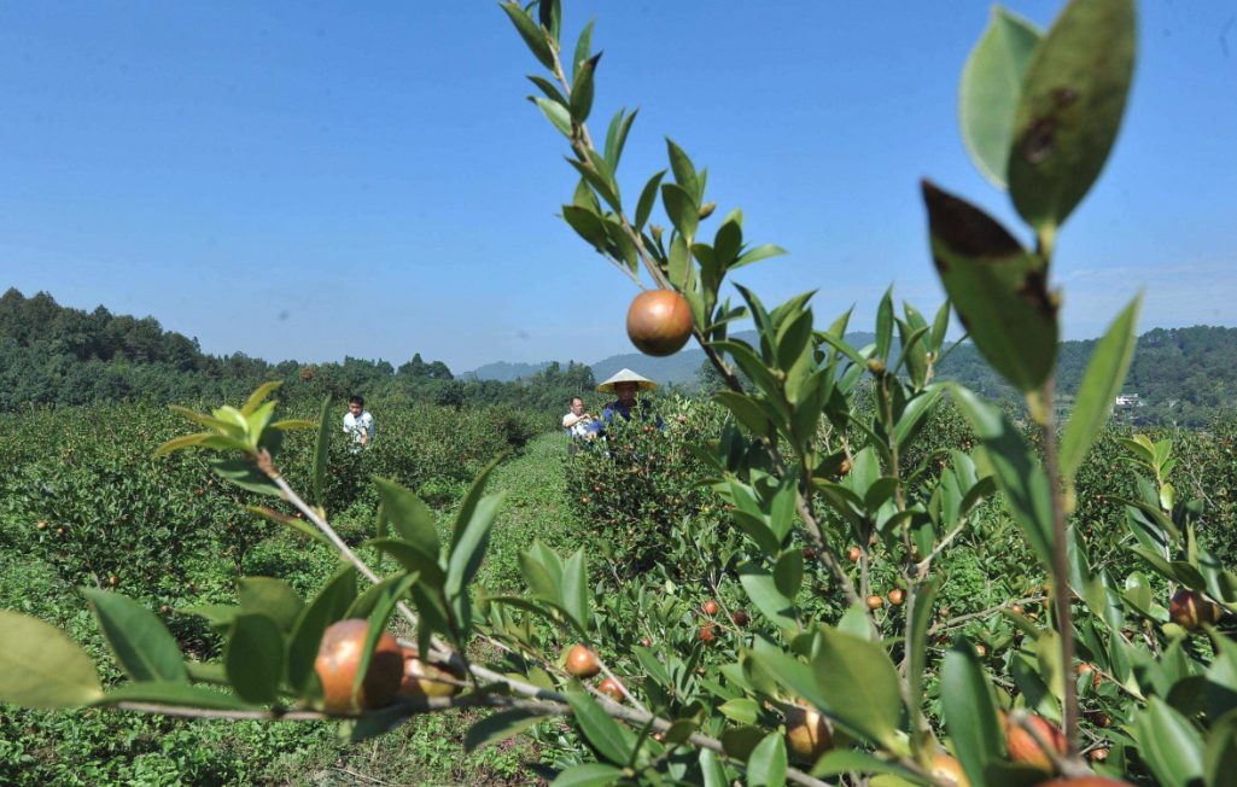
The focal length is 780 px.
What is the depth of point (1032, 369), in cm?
22.6
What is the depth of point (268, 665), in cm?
26.2
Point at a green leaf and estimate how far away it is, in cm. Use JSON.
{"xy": [995, 290], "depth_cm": 22.4}
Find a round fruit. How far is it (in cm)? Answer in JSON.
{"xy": [348, 663], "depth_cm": 27.2}
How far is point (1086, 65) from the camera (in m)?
0.217
